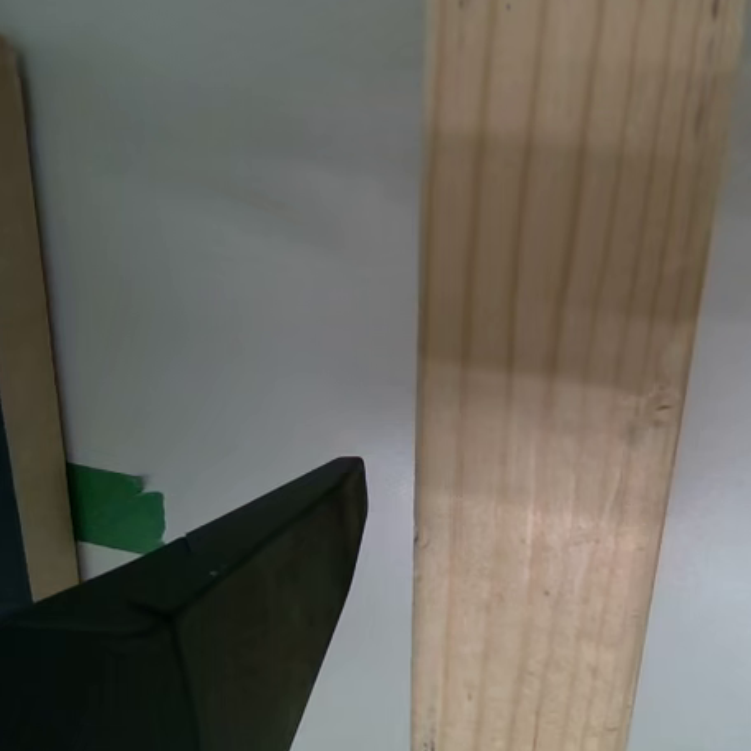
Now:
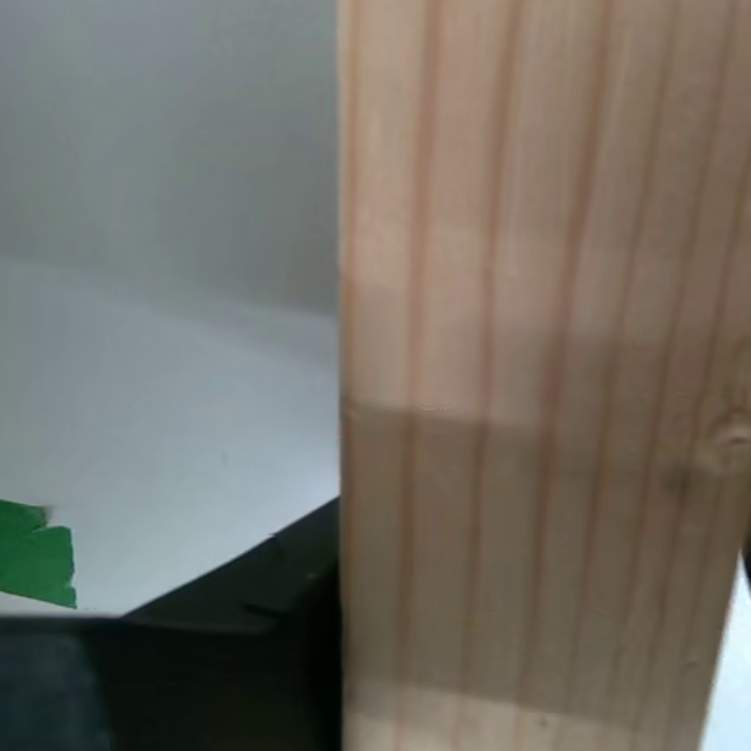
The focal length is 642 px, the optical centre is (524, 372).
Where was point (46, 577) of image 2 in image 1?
[143, 534]
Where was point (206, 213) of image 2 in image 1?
[274, 237]
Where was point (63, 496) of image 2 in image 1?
[151, 468]
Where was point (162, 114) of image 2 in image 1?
[239, 158]
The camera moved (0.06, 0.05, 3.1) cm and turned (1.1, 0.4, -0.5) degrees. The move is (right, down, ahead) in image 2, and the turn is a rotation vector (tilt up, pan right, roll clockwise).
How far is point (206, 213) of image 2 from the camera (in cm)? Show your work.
In image 1: (274, 237)
Lens distortion: small
Corrected for the turn = (274, 237) rotated by (-1.1, -0.4, 0.5) degrees = (271, 247)
Parallax in x = 271 - 206 = 65 px
Pixels from centre = 271 - 524 = -253 px
Depth = (focal length * move right - pixels from centre * move ahead) / parallax = (642 * 0.06 - (-253) * 3.1) / 65 = (38.52 - (-784.3)) / 65 = 822.82 / 65 = 12.7 cm
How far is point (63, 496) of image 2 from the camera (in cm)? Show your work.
In image 1: (151, 468)
Lens distortion: small
Corrected for the turn = (151, 468) rotated by (-1.1, -0.4, 0.5) degrees = (143, 478)
Parallax in x = 143 - 63 = 80 px
Pixels from centre = 143 - 524 = -381 px
Depth = (focal length * move right - pixels from centre * move ahead) / parallax = (642 * 0.06 - (-381) * 3.1) / 80 = (38.52 - (-1181.1)) / 80 = 1219.62 / 80 = 15.2 cm
